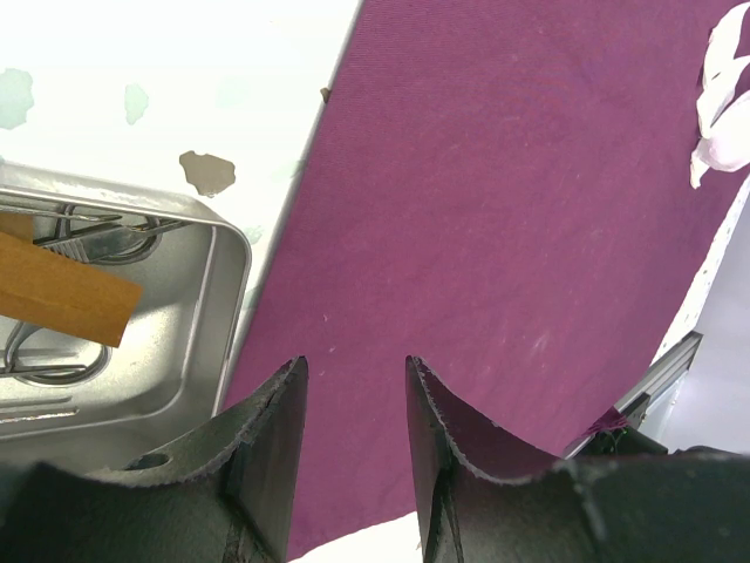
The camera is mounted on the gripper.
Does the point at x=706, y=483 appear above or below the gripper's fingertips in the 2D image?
below
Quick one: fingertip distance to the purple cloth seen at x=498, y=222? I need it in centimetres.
about 15.5 centimetres
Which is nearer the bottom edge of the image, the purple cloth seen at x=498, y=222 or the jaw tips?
the jaw tips
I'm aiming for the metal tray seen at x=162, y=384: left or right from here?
left
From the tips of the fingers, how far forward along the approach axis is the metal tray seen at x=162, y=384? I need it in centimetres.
about 0.7 centimetres
